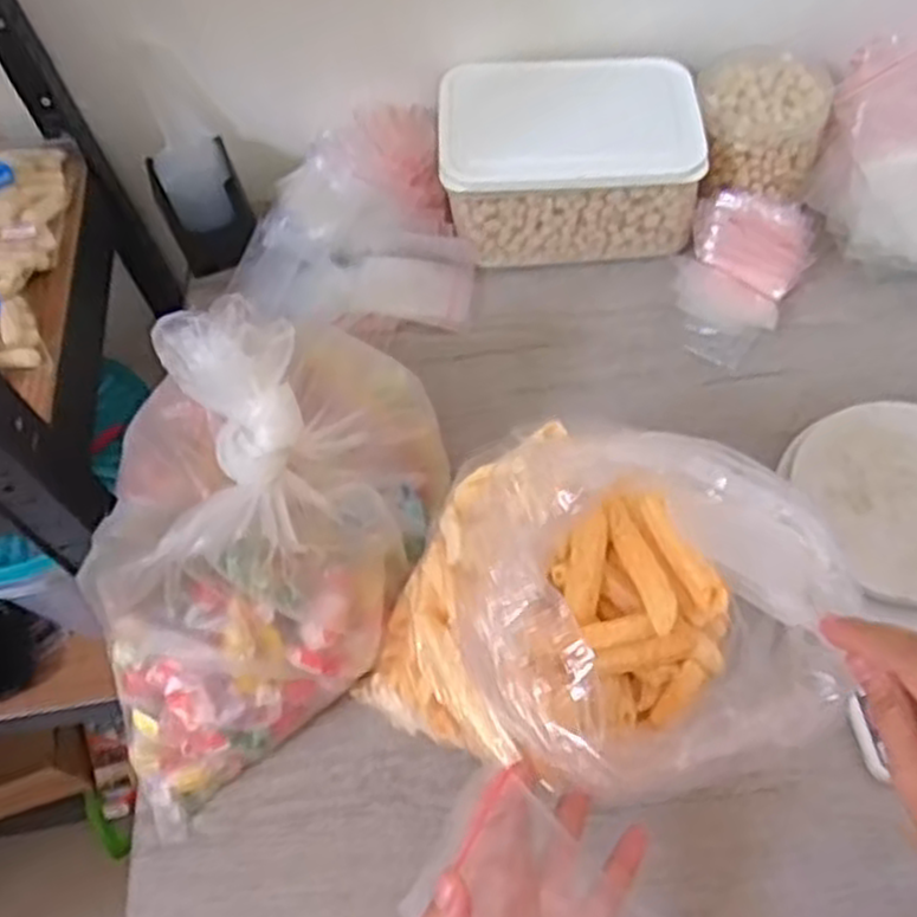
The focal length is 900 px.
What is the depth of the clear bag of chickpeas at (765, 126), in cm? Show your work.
Edges: (771, 50), (772, 200)
Physical span: about 11.2 cm
Span in pixels = sqrt((772 - 771)^2 + (200 - 50)^2) = 150 px
Distance from the camera = focal length * physical span / span in pixels = 900 * 11.2 / 150 = 67.2 cm
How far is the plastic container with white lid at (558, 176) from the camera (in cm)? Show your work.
Edges: (438, 162), (708, 162)
Physical span: about 20.1 cm
Span in pixels = 708 - 438 = 270 px
Distance from the camera = focal length * physical span / span in pixels = 900 * 20.1 / 270 = 67.0 cm
